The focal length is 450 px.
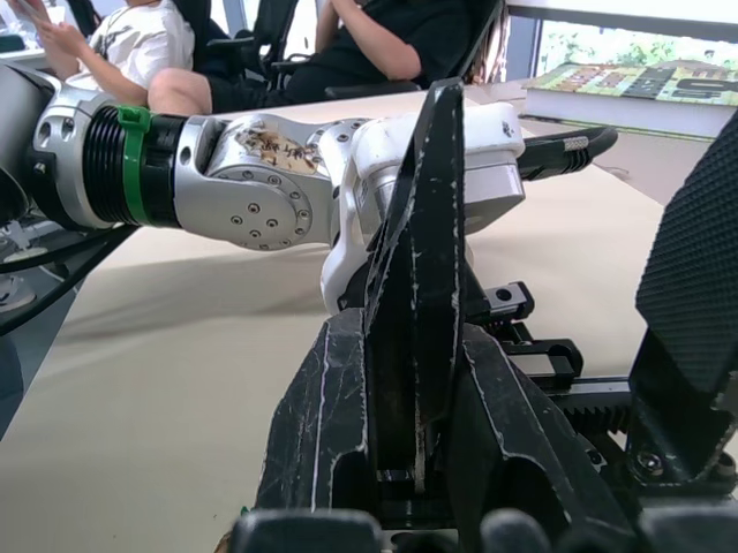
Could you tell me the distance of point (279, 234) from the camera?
225 millimetres

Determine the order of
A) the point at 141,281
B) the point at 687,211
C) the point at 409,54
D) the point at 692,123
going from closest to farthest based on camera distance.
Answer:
the point at 687,211, the point at 141,281, the point at 692,123, the point at 409,54

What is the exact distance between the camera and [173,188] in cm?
20.7

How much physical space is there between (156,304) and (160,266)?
0.126 feet

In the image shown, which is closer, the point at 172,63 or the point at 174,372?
the point at 174,372

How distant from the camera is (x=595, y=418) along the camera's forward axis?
111 mm

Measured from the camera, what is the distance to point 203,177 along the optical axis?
20.4 centimetres

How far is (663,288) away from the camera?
85 millimetres

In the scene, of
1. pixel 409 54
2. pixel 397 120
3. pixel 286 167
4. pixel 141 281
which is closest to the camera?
pixel 397 120

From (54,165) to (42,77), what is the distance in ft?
0.163

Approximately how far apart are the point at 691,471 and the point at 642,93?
470 mm

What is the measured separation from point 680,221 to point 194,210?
193 mm

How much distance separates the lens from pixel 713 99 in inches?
16.06

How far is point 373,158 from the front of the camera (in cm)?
12.9

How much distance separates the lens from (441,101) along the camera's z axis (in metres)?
0.067

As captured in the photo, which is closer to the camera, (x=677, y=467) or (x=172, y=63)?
(x=677, y=467)

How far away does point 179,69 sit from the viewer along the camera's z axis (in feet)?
4.148

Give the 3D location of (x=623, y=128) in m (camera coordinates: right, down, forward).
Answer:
(0.256, -0.151, 0.452)

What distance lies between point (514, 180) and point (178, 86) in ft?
4.334

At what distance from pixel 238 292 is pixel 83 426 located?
0.329 ft

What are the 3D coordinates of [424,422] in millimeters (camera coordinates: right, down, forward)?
(9, 24, 74)

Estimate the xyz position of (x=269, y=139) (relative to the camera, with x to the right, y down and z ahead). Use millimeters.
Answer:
(-48, -65, 215)
